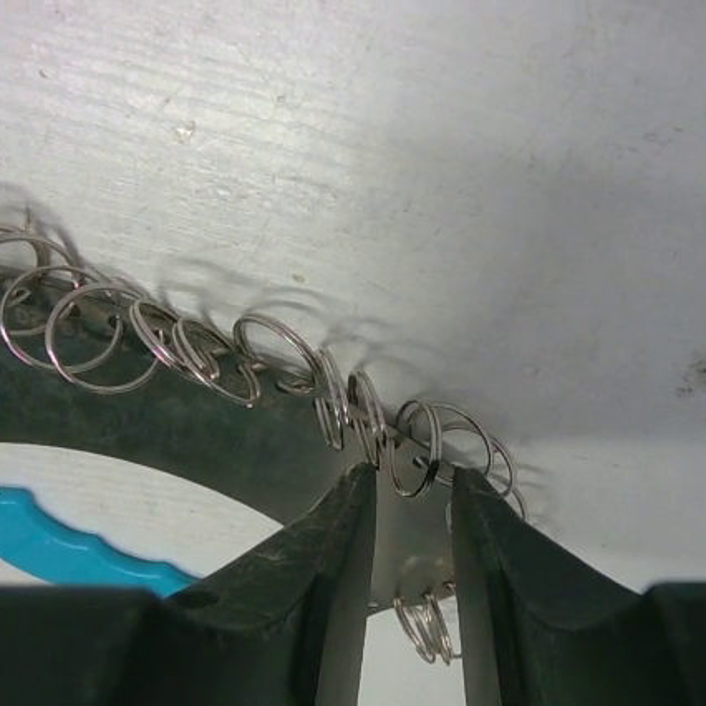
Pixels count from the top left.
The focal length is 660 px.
distance gripper fingertips→the blue segment in centimeters?

13.0

